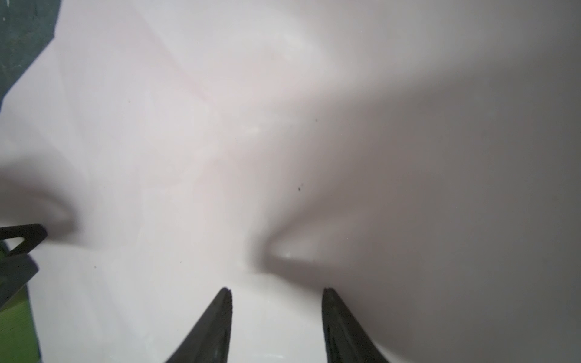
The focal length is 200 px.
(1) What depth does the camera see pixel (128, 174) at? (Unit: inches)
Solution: 5.3
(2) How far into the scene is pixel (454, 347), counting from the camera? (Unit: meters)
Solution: 0.078
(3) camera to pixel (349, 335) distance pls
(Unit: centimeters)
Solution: 6.5
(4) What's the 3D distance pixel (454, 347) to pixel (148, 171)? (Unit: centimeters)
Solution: 17.0
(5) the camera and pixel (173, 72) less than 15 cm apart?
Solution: yes
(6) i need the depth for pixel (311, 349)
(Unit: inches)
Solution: 4.1
